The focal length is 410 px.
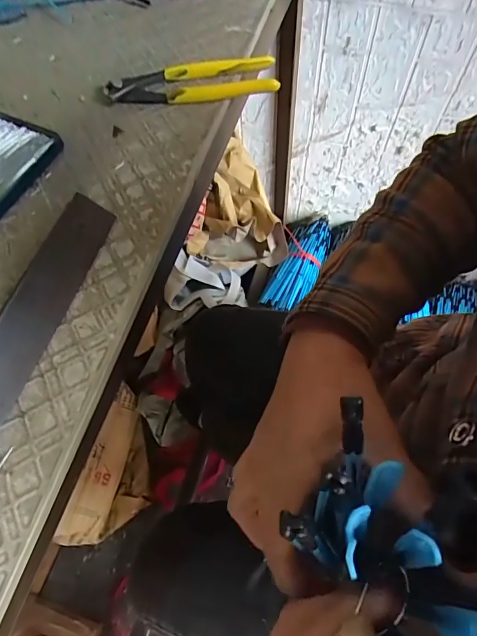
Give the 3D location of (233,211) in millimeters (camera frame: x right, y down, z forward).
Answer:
(-11, -224, 874)

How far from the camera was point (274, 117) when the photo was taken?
0.868m

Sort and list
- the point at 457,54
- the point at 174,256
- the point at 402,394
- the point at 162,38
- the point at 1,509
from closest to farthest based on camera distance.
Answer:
the point at 1,509, the point at 402,394, the point at 162,38, the point at 457,54, the point at 174,256

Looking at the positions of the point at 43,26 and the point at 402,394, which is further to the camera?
the point at 43,26

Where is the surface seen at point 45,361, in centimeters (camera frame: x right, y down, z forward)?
(-13.7, 3.1, 29.4)

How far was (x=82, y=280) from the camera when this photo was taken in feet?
1.055

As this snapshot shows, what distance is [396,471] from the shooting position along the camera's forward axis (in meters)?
0.200

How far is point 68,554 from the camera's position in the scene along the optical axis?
90.6 cm

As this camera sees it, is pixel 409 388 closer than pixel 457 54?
Yes

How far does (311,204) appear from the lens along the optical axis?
106.0cm

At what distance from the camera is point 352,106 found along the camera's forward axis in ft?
2.581

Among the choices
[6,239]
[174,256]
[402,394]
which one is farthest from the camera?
[174,256]

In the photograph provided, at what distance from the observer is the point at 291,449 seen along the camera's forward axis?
8.46 inches

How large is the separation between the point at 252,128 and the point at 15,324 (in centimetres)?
76.1

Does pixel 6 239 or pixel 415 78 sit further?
pixel 415 78

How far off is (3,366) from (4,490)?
79 millimetres

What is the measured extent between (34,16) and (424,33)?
0.553m

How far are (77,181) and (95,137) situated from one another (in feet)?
0.180

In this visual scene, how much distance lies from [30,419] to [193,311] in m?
0.664

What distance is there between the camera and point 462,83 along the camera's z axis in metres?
0.684

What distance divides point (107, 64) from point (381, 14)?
0.444 metres

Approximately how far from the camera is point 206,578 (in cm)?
45.3

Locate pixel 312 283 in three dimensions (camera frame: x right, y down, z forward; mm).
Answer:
(173, -80, 974)
